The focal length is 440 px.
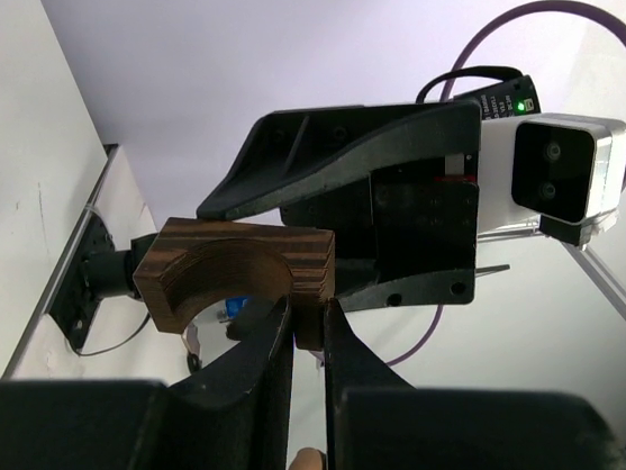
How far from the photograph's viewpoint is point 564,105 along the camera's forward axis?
2.748ft

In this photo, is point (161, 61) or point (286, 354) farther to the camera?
point (161, 61)

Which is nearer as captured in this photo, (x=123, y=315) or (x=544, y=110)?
(x=123, y=315)

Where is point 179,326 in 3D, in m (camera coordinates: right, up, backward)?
(-0.047, -0.032, -0.154)

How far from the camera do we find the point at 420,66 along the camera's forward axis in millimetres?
769

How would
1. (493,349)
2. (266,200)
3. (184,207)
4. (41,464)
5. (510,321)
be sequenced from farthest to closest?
1. (493,349)
2. (510,321)
3. (184,207)
4. (266,200)
5. (41,464)

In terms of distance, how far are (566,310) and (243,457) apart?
4.827ft

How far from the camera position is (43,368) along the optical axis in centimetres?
49.4

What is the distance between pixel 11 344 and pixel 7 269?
3.11 inches

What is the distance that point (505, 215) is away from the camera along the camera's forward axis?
22.4 centimetres

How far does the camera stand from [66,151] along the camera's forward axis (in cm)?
64.1

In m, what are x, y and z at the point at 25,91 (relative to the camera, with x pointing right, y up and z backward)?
(-0.356, 0.177, -0.557)

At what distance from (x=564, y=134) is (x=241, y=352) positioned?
170mm

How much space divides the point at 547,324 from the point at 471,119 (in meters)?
1.351

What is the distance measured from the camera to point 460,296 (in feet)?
0.712

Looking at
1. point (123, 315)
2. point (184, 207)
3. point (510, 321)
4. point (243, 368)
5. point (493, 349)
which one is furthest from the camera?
point (493, 349)

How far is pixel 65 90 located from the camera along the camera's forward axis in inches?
26.20

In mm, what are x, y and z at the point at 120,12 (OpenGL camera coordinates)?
(-282, 326, -662)

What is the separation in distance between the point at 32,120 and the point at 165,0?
0.859 feet

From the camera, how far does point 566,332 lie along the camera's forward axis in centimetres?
136.1

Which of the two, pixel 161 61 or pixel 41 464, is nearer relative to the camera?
pixel 41 464

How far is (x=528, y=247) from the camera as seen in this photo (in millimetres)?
1084

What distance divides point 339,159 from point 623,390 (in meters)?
2.096
